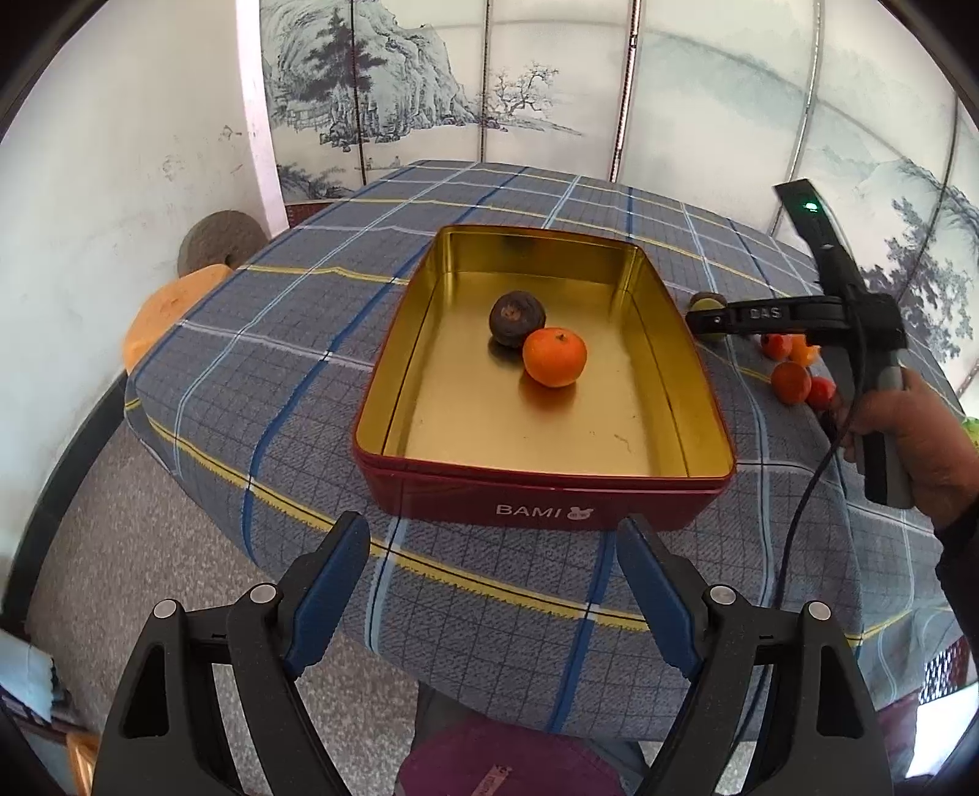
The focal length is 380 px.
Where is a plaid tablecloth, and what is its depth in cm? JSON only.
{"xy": [257, 380], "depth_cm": 23.7}
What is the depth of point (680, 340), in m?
0.214
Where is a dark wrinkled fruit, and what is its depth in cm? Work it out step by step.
Position in the image: (517, 317)
Opposite edges: (492, 339), (535, 298)
Size in the image = √((535 - 492)² + (339 - 298)²) = 59 px
True size ≈ 4.2 cm
Depth = focal length · true size / size in the image = 380 · 4.2 / 59 = 27.1 cm
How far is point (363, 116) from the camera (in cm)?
100.7
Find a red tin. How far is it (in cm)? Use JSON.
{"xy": [545, 509], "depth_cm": 16.0}
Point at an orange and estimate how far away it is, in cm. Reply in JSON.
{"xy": [554, 357], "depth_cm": 21.7}
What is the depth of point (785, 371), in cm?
23.2
